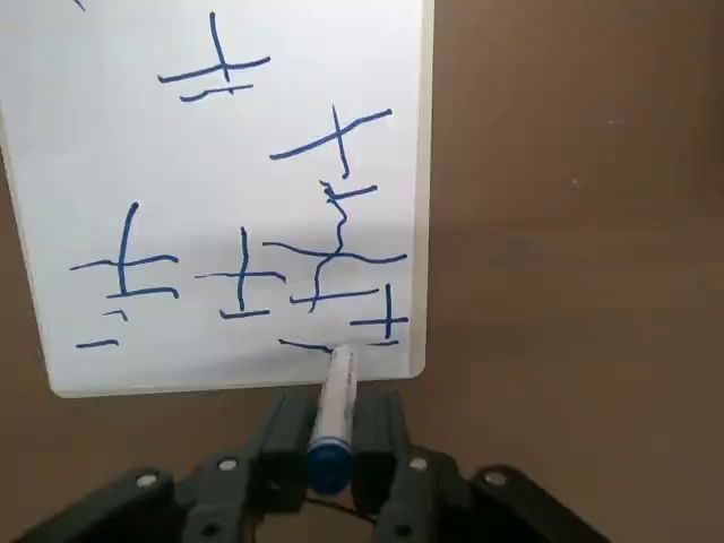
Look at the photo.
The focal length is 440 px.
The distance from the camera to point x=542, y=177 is 26 cm.
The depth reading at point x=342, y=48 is 23 cm.
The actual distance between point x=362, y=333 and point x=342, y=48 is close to 16 cm.
